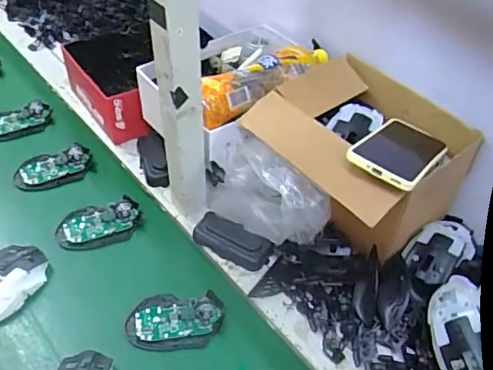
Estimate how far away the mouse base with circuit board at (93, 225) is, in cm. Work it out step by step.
Opposite edges: (56, 238), (141, 212)
Real size ~ 12.5 cm
Apparent size = sqrt((141 - 56)**2 + (238 - 212)**2) = 89 px
Focal length ~ 500 px
Depth = focal length * real size / apparent size = 500 * 12.5 / 89 = 70.2 cm
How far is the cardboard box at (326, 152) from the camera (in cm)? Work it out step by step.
Opposite edges: (306, 70), (441, 216)
Real size ~ 25.6 cm
Apparent size = sqrt((441 - 306)**2 + (216 - 70)**2) = 199 px
Depth = focal length * real size / apparent size = 500 * 25.6 / 199 = 64.3 cm
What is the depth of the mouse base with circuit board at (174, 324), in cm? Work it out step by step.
Opposite edges: (124, 327), (224, 317)
Real size ~ 12.0 cm
Apparent size = sqrt((224 - 124)**2 + (327 - 317)**2) = 100 px
Depth = focal length * real size / apparent size = 500 * 12.0 / 100 = 60.0 cm
